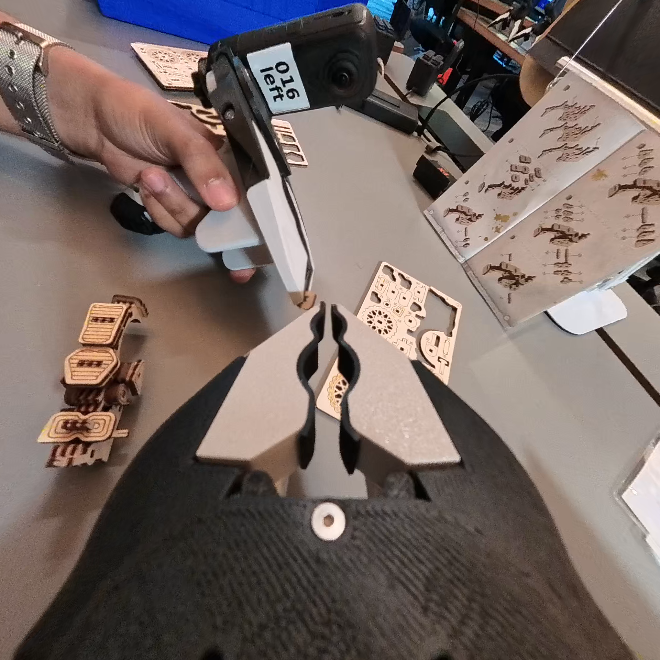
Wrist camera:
Q: Tell me which of the point at column 98, row 245 and the point at column 426, row 13 is more distant from the lens.
A: point at column 426, row 13
Q: distance from camera to the point at column 367, row 46 in cm? Leave out the unit.
A: 16.7
Q: The point at column 451, row 440 or the point at column 58, row 551: which one is farther away from the camera?
A: point at column 58, row 551
Q: What distance is the point at column 220, row 429 from the camera at in cm? Leave out the unit.
A: 7.1
Q: For this image, is the point at column 69, row 37 less than 18 cm away from the camera?
A: No.
Q: For the log: distance between the point at column 220, row 429 and the point at column 98, row 245 in cm? Leave out the unit.
A: 20.5
Q: Q: distance between the point at column 367, row 46 and the point at column 451, row 440 in cm? Leave out the unit.
A: 22.2
